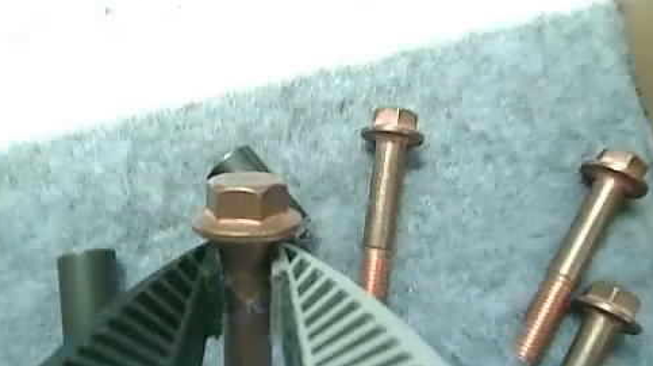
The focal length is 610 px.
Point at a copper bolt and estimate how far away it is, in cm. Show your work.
Position in the image: (614, 174)
Opposite edges: (523, 323), (630, 152)
Size in the image = √((630 - 523)² + (323 - 152)²) = 202 px
Actual size ≈ 6.4 cm
Distance from the camera = focal length · actual size / size in the image = 610 · 6.4 / 202 = 19.3 cm
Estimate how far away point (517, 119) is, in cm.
21.2
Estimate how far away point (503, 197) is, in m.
0.21
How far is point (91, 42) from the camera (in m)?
0.22
